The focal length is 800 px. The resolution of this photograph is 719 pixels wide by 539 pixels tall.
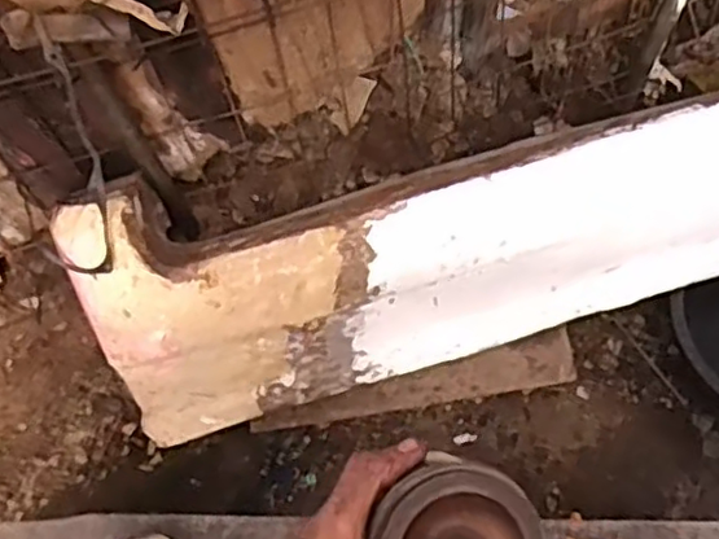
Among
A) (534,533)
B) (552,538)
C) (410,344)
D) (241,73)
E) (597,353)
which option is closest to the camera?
(534,533)

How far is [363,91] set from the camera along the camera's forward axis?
131.7 cm

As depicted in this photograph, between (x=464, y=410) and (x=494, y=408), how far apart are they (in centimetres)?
5.3

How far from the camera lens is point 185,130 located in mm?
1247

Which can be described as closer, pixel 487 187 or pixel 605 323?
pixel 487 187

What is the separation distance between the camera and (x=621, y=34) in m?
1.50

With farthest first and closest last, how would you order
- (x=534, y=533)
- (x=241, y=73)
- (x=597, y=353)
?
1. (x=597, y=353)
2. (x=241, y=73)
3. (x=534, y=533)

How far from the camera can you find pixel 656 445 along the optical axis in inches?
54.77

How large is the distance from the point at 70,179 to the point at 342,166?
1.538ft

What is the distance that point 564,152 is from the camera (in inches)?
46.96

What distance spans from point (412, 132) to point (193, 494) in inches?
28.47

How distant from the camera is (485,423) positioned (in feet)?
4.62

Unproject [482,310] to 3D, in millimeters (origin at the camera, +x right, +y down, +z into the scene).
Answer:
(198, 64, 1291)

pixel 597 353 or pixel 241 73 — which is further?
pixel 597 353

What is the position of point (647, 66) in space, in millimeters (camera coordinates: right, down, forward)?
(499, -352, 1353)

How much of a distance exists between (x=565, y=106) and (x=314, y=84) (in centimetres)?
54.2

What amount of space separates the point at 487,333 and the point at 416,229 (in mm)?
249

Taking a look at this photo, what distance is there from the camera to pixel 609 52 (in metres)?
1.50

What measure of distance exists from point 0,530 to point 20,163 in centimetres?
55.4

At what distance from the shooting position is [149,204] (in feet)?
4.17

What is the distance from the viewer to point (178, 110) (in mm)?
1200

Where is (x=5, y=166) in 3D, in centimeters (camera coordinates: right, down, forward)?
(-53.1, -15.6, 119.5)
